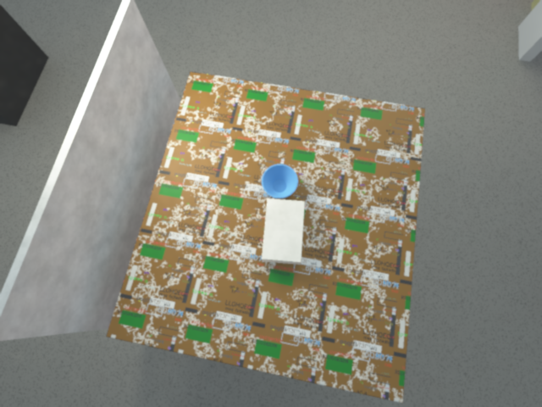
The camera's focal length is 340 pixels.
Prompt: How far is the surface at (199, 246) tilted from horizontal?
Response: around 0°

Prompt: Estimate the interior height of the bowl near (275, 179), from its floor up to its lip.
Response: around 4.6cm

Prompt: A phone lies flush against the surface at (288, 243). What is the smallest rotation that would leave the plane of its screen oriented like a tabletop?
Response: around 0°

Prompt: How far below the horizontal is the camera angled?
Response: around 73°

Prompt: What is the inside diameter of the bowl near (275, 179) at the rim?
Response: around 10.6cm

